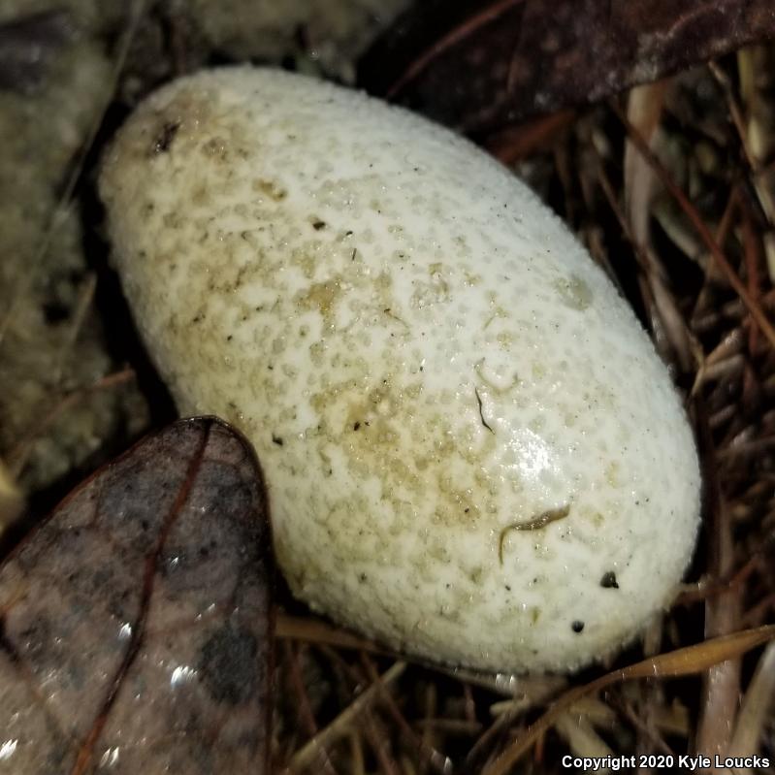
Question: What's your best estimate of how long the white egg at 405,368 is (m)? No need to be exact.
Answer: 0.03 metres

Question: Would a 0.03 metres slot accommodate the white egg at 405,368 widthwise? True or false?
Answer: true

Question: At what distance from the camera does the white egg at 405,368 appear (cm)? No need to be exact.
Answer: 6 centimetres

